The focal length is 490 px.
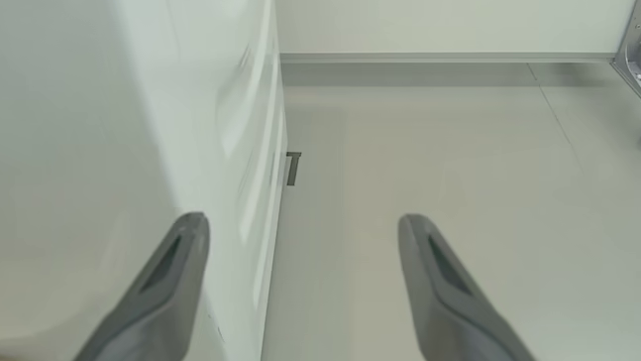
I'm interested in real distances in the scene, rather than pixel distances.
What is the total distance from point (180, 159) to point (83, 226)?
69 mm

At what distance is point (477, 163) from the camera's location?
734mm

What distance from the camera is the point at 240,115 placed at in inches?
15.65

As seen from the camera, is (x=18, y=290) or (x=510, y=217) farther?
(x=510, y=217)

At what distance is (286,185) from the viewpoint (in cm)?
70.1

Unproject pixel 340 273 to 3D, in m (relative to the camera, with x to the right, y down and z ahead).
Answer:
(0.022, 0.110, 0.584)

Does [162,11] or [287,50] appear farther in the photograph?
[287,50]

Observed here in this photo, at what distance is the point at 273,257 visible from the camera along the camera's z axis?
603 millimetres

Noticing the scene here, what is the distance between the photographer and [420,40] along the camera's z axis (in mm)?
822

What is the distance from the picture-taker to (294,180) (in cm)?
70.8

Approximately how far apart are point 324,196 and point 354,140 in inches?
5.44

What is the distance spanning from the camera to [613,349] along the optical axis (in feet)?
1.673

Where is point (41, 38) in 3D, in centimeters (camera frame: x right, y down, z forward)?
(-11.2, -5.7, 18.6)

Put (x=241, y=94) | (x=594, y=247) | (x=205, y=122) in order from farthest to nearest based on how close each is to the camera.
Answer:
(x=594, y=247)
(x=241, y=94)
(x=205, y=122)

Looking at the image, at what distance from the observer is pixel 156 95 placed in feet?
0.706

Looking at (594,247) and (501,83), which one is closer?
(594,247)

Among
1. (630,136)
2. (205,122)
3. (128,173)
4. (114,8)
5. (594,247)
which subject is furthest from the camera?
(630,136)

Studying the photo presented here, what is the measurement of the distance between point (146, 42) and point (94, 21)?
0.026m

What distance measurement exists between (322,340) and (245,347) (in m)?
0.124

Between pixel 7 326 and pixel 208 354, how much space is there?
0.473 feet

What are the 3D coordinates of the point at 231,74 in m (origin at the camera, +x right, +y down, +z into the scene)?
(-0.069, -0.081, 0.367)

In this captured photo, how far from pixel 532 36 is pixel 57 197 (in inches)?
30.80

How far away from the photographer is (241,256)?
0.397 metres
